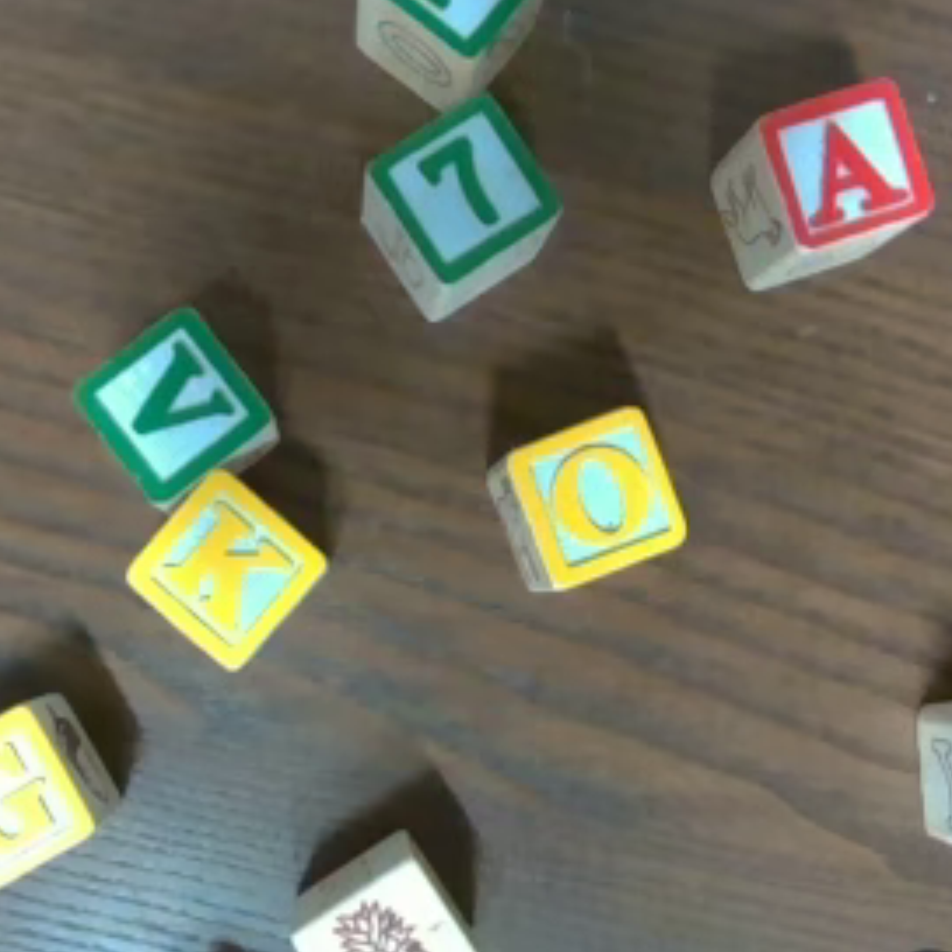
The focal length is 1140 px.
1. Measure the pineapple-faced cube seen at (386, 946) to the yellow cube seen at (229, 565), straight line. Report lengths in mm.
83 millimeters
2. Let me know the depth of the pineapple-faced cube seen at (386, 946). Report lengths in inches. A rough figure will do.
9 inches
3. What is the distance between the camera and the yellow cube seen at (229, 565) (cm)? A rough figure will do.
23 centimeters
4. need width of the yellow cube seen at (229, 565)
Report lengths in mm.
31 millimeters
